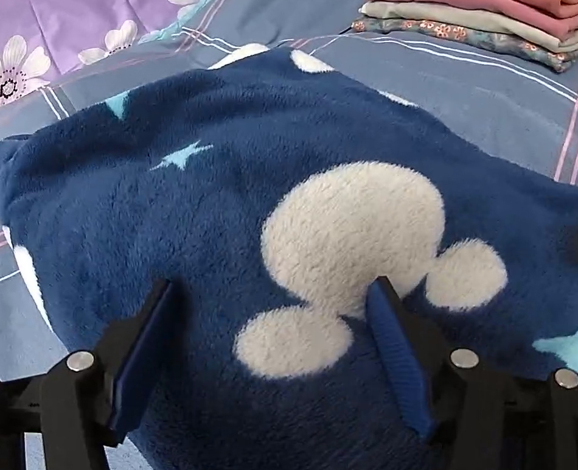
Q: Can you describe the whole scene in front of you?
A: A dark blue fleecy fabric item with off-white rounded shapes and light blue stars is spread out in front of my gripper. It lies on a grey-blue surface with thin white and pink lines. Folded fabrics are stacked at the top right, and a purple cloth with white flowers is at the top left.
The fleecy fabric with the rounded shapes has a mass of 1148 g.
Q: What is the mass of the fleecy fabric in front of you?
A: 1148 g
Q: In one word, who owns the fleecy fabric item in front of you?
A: Unknown
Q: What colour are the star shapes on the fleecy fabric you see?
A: The stars are light turquoise blue.
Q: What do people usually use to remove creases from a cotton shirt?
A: A clothes iron
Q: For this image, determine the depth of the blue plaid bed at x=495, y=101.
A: About 253 millimetres
